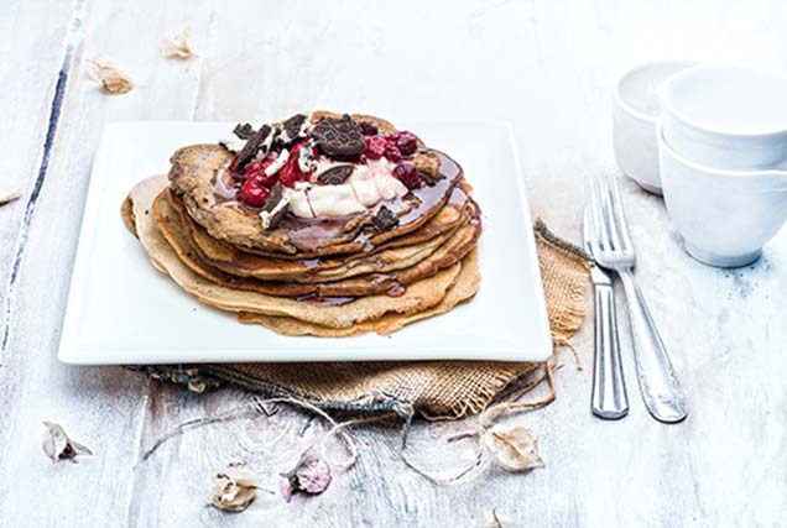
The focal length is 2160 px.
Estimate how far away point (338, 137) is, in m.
1.061
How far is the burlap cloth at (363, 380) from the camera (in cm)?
102.0
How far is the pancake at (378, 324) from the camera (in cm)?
102.5
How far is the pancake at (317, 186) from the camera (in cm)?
103.9
